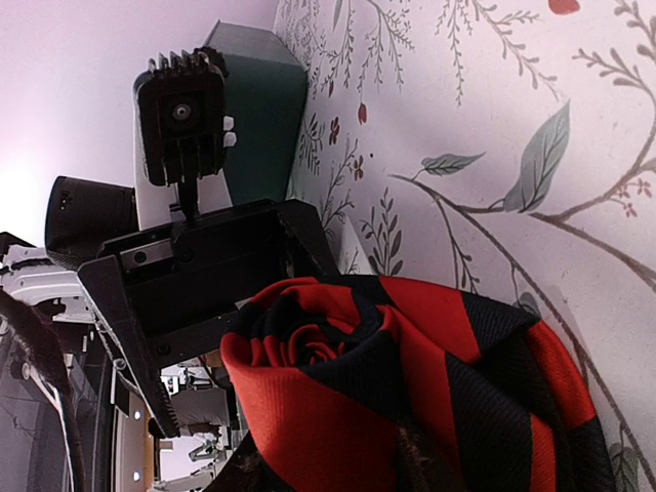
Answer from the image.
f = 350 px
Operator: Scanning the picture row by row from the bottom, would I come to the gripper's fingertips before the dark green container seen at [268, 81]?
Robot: yes
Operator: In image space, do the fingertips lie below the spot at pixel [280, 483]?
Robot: no
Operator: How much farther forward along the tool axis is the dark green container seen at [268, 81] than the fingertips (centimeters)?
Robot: ~20.0cm
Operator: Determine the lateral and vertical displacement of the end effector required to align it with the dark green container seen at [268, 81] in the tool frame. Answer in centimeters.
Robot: 4.6cm to the left; 9.5cm up
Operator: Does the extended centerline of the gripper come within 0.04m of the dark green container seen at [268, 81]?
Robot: no
